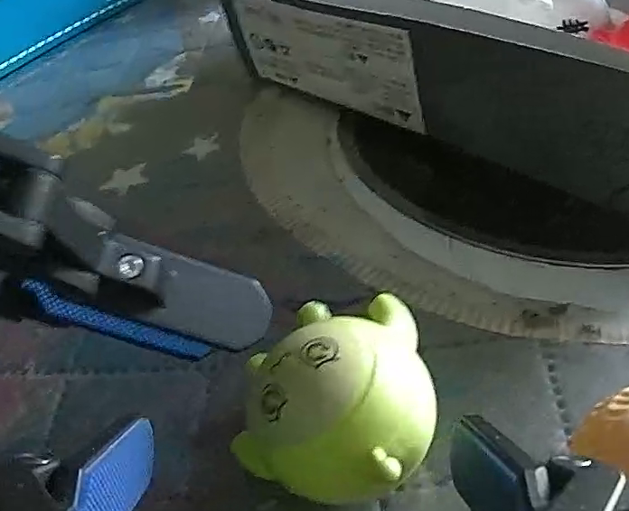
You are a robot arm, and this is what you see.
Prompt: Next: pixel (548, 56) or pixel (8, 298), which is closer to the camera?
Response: Pixel (8, 298)

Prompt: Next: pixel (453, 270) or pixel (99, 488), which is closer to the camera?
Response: Pixel (99, 488)

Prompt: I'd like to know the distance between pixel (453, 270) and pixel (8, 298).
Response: 15.6 cm

